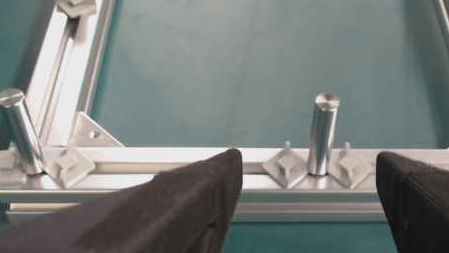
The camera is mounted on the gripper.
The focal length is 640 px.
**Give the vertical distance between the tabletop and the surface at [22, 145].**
5.1 centimetres

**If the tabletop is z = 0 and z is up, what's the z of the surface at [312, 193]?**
2.7 centimetres

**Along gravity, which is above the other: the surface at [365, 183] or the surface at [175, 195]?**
the surface at [175, 195]

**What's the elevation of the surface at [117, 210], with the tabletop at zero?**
23.0 centimetres

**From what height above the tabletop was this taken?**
30.1 centimetres

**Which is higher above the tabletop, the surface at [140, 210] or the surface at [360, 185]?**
the surface at [140, 210]

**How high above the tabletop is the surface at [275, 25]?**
0.0 centimetres

